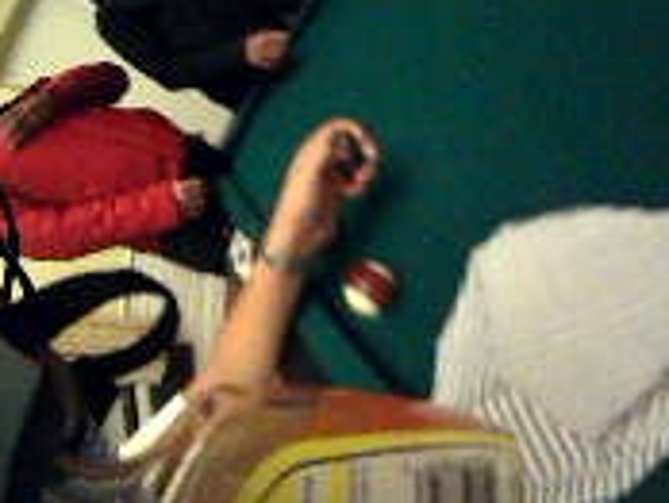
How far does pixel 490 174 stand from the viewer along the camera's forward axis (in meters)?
0.27

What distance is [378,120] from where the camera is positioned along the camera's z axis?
396mm

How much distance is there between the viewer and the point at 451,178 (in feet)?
0.99

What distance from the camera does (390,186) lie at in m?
0.36

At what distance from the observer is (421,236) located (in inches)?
12.63

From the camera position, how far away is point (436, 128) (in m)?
0.32

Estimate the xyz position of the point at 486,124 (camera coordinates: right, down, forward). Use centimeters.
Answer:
(15.0, -12.9, 27.6)

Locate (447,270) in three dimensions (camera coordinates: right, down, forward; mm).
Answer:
(109, 19, 291)

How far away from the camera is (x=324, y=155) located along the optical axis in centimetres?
33.6

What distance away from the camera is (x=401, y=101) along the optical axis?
1.212 feet

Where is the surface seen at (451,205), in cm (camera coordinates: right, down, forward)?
(11.6, -4.6, 29.7)

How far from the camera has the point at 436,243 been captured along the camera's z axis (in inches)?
12.04
